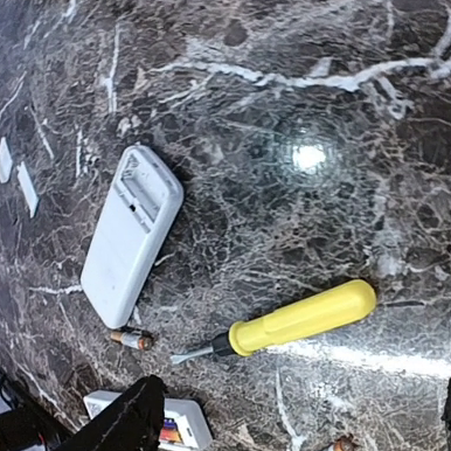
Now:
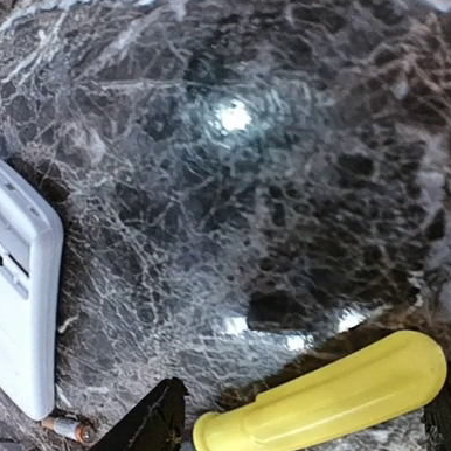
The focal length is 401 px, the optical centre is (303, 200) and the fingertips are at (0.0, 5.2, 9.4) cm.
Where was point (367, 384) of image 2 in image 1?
[332, 303]
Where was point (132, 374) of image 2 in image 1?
[199, 296]
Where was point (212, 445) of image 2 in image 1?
[240, 337]
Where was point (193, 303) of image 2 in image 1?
[252, 250]
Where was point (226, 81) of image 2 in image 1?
[294, 136]
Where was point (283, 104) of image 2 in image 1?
[318, 152]
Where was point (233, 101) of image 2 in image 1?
[296, 146]
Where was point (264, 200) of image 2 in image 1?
[301, 198]
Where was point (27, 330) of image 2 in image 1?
[138, 256]
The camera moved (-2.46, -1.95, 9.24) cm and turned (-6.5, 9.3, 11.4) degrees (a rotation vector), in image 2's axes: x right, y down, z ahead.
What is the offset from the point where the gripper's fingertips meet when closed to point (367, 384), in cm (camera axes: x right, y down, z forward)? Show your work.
Same point in image 1: (332, 303)
Lens distortion: too large to triangulate
Estimated depth ≈ 8.4 cm
Right of the camera ≈ 1.5 cm
Down from the camera ≈ 4.2 cm
Offset = (right, down, depth) − fingertips = (1.5, 4.2, 8.4) − (0.0, 5.2, 9.4) = (1.5, -1.0, -1.0) cm
Would closing now pinch that exact spot? maybe
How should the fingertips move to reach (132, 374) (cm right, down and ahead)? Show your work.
Same point in image 1: (199, 296)
Lens distortion: too large to triangulate
Estimated depth ≈ 13.4 cm
Right of the camera ≈ -6.5 cm
Down from the camera ≈ 6.6 cm
Offset = (right, down, depth) − fingertips = (-6.5, 6.6, 13.4) − (0.0, 5.2, 9.4) = (-6.5, 1.4, 4.0) cm
Would closing now pinch that exact spot? no
